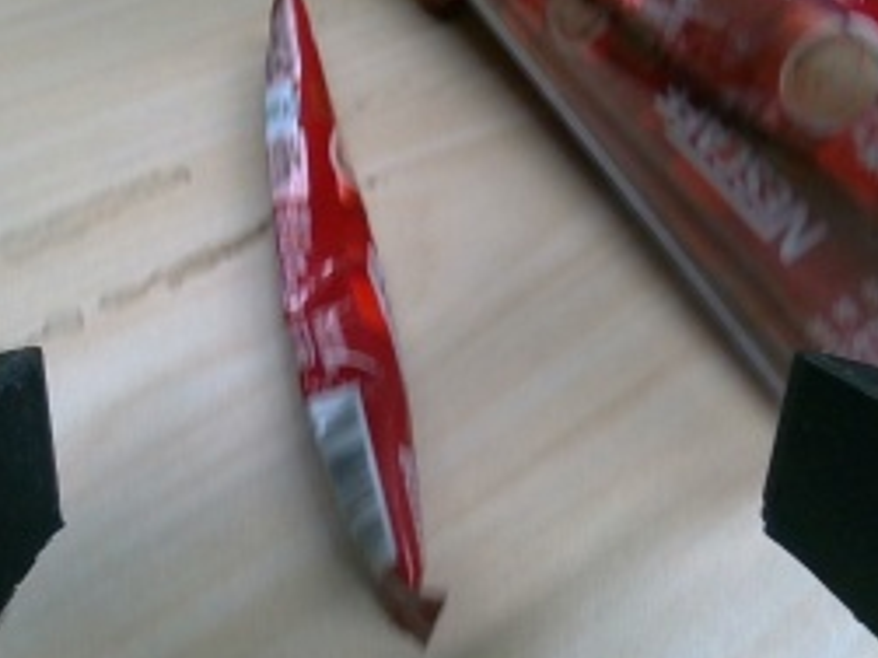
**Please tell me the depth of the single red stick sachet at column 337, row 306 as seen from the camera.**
roughly 14.2 cm

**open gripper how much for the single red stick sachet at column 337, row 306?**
roughly 1.9 cm

